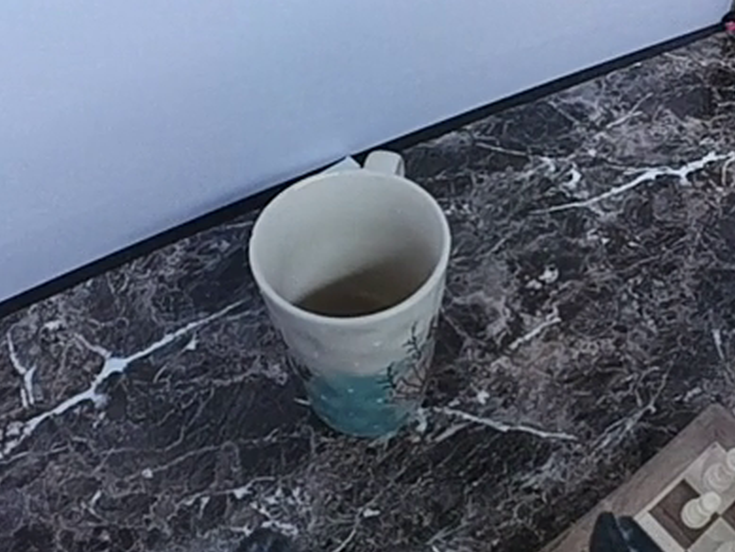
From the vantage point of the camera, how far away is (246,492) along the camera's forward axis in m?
0.36

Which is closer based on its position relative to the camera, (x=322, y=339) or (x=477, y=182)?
(x=322, y=339)

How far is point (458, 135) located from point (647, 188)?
168mm

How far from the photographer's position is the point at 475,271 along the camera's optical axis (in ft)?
1.49

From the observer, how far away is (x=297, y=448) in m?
0.38

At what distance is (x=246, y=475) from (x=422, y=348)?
0.457 feet

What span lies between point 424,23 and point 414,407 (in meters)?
0.31

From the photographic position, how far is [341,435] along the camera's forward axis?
1.256 ft

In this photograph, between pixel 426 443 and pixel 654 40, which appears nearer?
pixel 426 443

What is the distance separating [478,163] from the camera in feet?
1.72

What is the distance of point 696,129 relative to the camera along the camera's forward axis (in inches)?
21.22

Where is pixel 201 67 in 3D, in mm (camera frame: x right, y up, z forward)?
(-121, 146, 437)

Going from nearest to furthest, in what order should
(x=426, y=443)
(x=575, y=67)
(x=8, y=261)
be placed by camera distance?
(x=426, y=443), (x=8, y=261), (x=575, y=67)

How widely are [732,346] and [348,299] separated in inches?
10.30

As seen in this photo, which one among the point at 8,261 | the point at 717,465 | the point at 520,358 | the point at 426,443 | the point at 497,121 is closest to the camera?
the point at 717,465

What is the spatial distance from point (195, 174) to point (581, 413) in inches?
13.23

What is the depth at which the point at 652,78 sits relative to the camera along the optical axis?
23.29 inches

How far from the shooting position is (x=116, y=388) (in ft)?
1.35

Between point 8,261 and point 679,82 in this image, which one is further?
point 679,82

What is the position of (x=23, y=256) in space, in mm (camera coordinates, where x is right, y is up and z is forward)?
(-274, 10, 468)

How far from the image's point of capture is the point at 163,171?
48.2 cm

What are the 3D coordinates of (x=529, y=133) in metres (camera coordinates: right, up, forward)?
(0.142, 0.124, 0.546)

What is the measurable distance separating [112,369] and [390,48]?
12.81 inches
